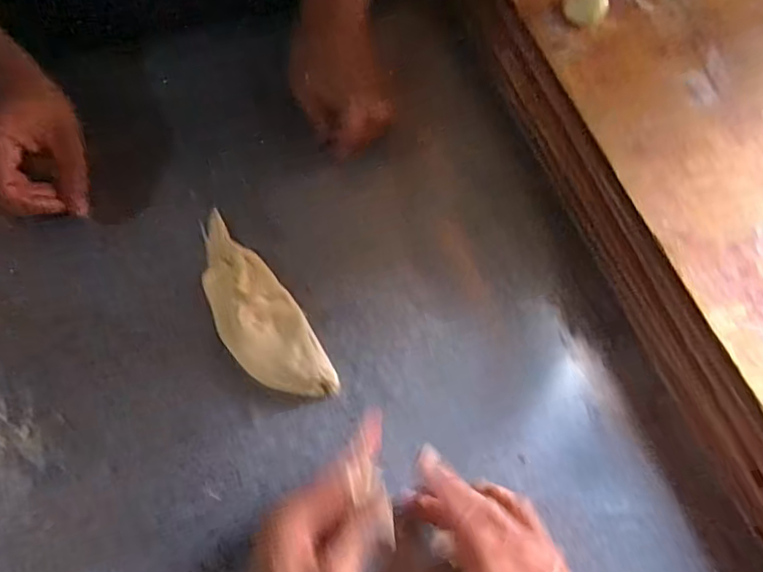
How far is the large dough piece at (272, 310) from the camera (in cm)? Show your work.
Opposite edges: (207, 217), (337, 394)
Real size ≈ 17.0 cm
Size in pixels = √((337 − 207)² + (394 − 217)²) = 220 px
Focal length ≈ 560 px
Depth = focal length × real size ÷ size in pixels = 560 × 17.0 ÷ 220 = 43.3 cm
